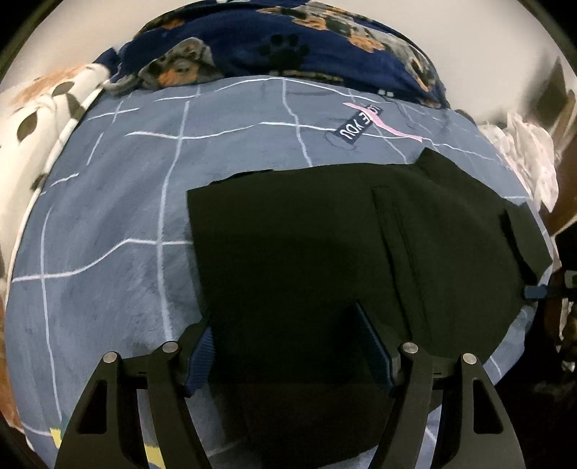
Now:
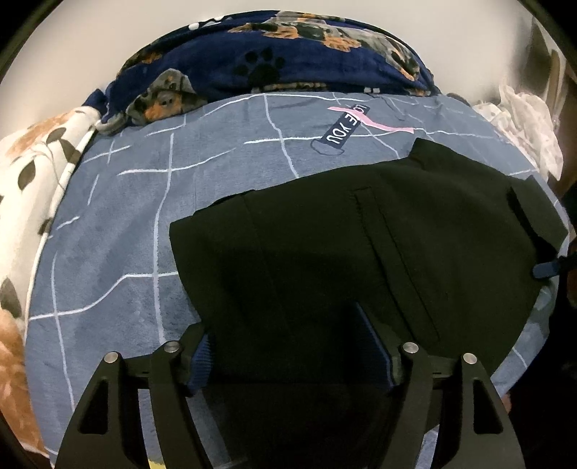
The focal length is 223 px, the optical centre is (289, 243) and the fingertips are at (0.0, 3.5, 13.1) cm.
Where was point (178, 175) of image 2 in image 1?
[189, 144]
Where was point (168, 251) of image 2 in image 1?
[174, 220]
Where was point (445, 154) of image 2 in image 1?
[449, 168]
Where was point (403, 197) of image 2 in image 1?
[413, 200]
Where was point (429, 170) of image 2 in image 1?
[434, 180]
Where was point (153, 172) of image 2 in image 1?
[163, 138]
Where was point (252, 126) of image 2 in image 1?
[269, 108]
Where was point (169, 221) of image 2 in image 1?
[181, 188]
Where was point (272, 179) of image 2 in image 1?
[285, 163]
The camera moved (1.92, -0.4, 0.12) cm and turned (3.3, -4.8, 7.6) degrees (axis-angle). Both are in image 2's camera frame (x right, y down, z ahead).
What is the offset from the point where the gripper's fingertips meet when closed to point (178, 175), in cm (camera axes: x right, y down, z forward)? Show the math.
In image 1: (189, 144)
Lens distortion: large, but it has little effect on this depth
Without the rotation = (189, 144) rotated by (-3.3, 4.8, -7.6) degrees = (202, 174)
Disparity in x = 202 − 178 = 24 px
Pixels from centre = 202 − 289 = -87 px
Depth = (focal length × move right − pixels from centre × move ahead) / disparity = (223 × 1.92 − (-87) × 0.12) / 24 = (428.16 − (-10.44)) / 24 = 438.6 / 24 = 18.3 cm
Right of the camera ≈ -10.4 cm
Down from the camera ≈ -6.4 cm
Offset = (right, down, depth) − fingertips = (-10.4, -6.4, 18.3) − (0.0, 3.5, 13.1) = (-10.4, -9.9, 5.2) cm
Between the fingers? no
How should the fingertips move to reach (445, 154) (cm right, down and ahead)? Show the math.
In image 1: (449, 168)
Lens distortion: large, but it has little effect on this depth
Without the rotation = (449, 168) rotated by (-3.3, 4.8, -7.6) degrees = (464, 155)
Disparity in x = 464 − 445 = 19 px
Pixels from centre = 464 − 289 = 175 px
Depth = (focal length × move right − pixels from centre × move ahead) / disparity = (223 × 1.92 − 175 × 0.12) / 19 = (428.16 − 21) / 19 = 407.16 / 19 = 21.4 cm
Right of the camera ≈ 19.8 cm
Down from the camera ≈ -11.3 cm
Offset = (right, down, depth) − fingertips = (19.8, -11.3, 21.4) − (0.0, 3.5, 13.1) = (19.8, -14.8, 8.3) cm
Between the fingers? no
